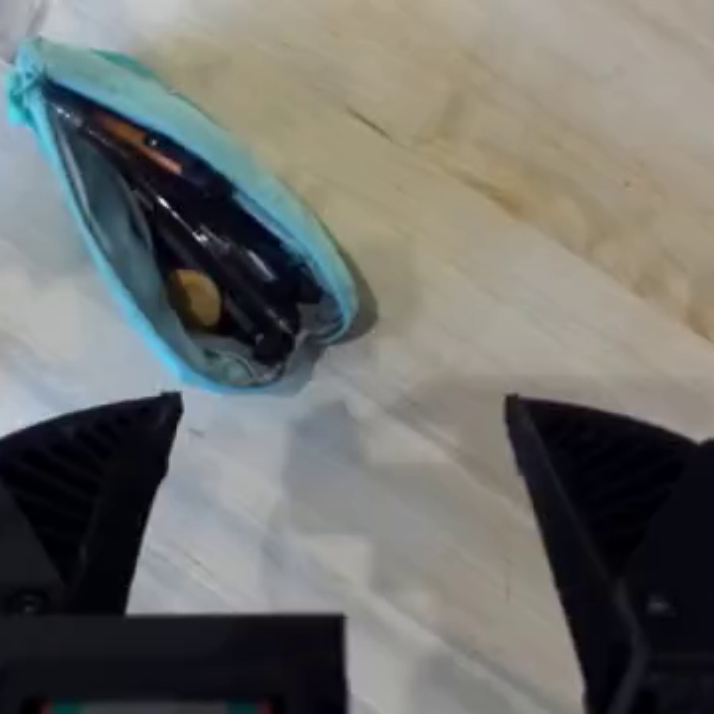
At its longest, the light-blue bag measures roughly 8.7 in.
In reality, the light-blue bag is 3.5 in wide.
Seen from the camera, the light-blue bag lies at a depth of 14.6 in.
